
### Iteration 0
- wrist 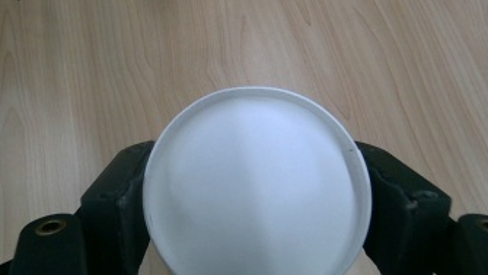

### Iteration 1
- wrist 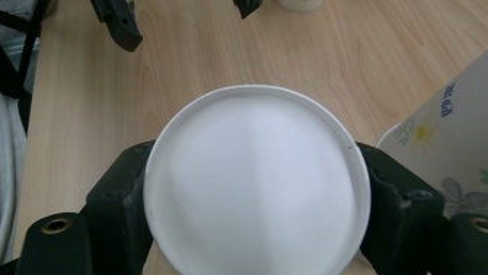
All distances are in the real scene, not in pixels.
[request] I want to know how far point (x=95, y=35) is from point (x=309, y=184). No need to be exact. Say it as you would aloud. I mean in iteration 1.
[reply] Fourteen inches
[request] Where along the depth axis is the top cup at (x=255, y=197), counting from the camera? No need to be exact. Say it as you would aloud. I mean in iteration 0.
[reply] Three inches
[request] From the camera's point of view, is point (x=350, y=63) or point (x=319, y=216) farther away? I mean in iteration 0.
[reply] Point (x=350, y=63)
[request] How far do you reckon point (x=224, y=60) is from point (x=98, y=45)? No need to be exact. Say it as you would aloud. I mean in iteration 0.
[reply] Five inches
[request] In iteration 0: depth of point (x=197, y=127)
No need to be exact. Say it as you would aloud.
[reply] Three inches
